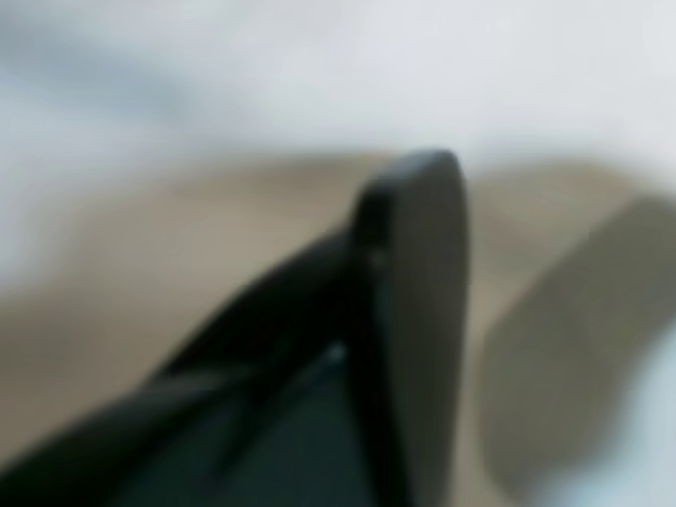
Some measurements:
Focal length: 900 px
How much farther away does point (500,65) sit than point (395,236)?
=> 57 millimeters
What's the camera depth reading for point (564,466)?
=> 138 millimeters
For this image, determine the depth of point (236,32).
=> 154 millimeters
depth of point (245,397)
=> 80 millimeters
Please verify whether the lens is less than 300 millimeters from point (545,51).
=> Yes
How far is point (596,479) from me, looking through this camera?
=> 137 millimeters
